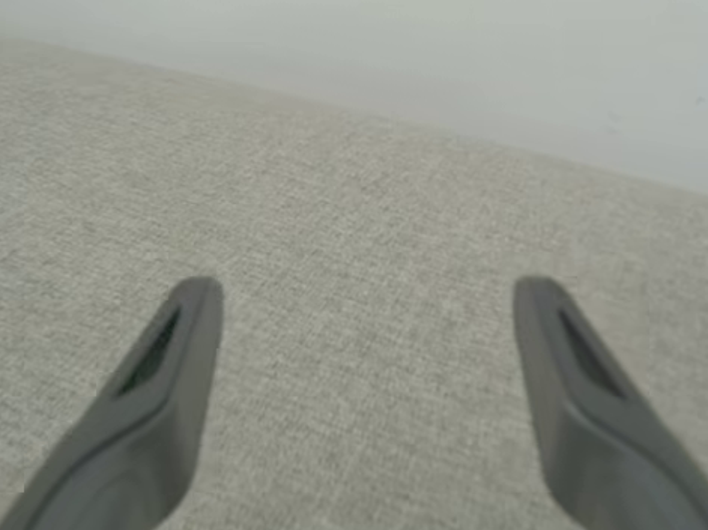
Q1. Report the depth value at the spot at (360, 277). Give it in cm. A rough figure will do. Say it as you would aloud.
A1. Twenty-one centimetres

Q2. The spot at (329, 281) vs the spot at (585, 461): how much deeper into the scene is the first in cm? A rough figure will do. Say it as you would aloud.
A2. Thirteen centimetres

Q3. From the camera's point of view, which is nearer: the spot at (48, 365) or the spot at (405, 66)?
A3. The spot at (48, 365)

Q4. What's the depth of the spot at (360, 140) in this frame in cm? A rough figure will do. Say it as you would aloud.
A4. Twenty-nine centimetres

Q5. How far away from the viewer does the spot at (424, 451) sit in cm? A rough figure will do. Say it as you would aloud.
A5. Sixteen centimetres

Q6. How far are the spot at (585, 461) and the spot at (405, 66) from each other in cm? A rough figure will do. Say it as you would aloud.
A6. Forty-two centimetres

